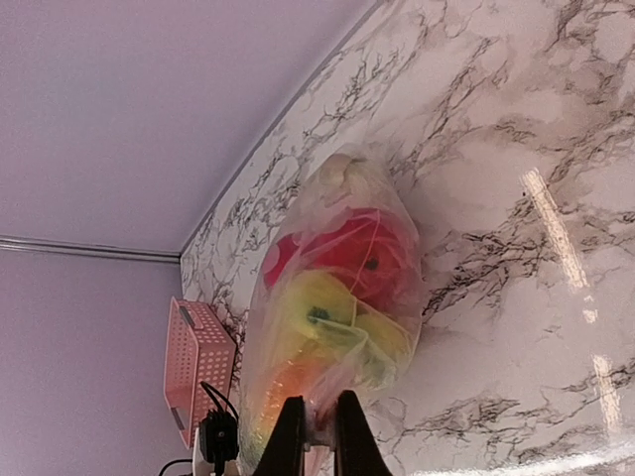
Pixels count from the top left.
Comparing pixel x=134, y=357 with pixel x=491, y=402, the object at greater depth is pixel x=134, y=357.
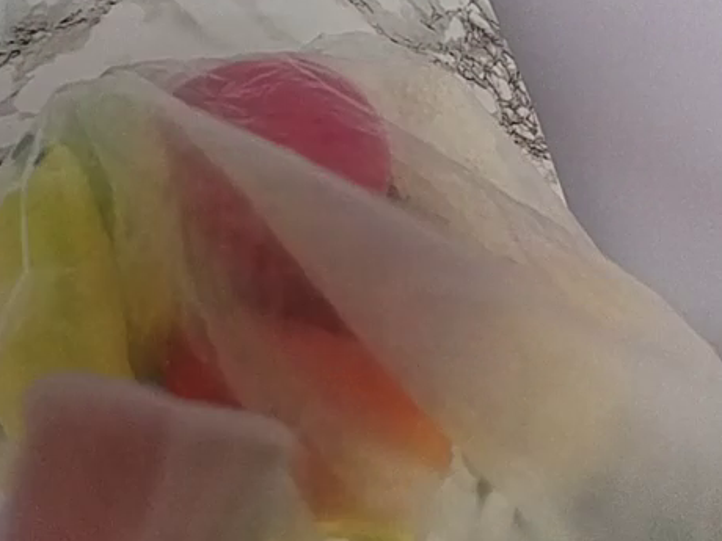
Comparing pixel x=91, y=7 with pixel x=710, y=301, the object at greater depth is pixel x=710, y=301.
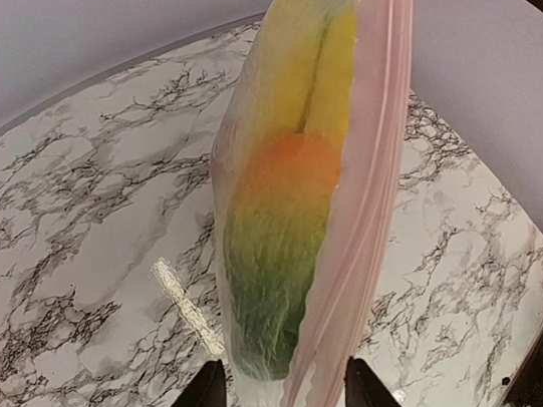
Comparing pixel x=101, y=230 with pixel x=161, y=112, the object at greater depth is pixel x=161, y=112.
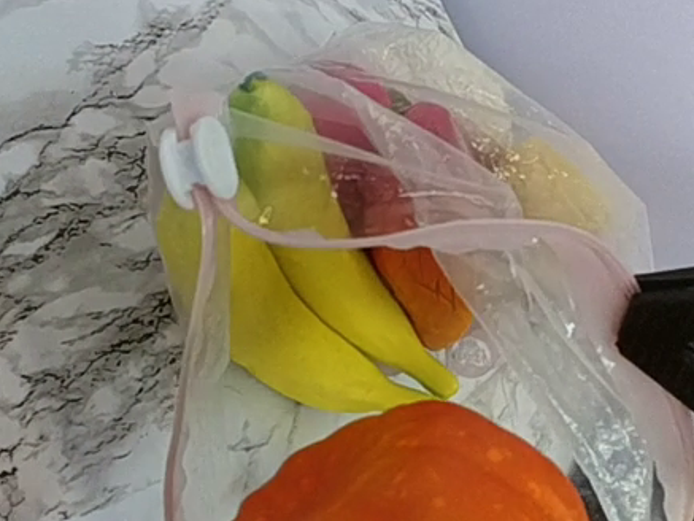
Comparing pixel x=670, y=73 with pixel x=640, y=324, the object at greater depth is pixel x=670, y=73.
